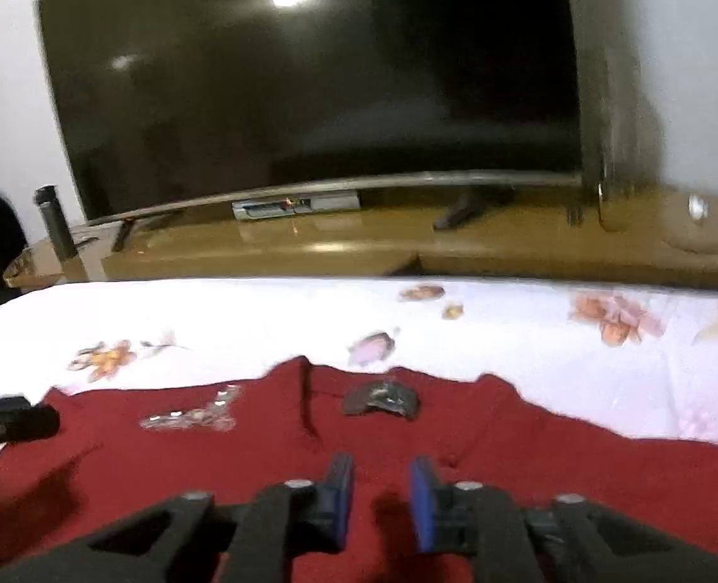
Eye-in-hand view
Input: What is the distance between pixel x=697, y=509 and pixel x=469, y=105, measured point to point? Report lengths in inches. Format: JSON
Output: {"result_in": 27.6}
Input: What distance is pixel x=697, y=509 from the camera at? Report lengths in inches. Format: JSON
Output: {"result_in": 5.5}
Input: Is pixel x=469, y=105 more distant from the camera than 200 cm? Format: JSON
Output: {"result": false}
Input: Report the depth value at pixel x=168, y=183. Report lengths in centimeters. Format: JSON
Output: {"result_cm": 99.1}
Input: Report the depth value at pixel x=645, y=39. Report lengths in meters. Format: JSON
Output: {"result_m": 0.753}
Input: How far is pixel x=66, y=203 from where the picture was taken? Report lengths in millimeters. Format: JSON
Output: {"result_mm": 1447}
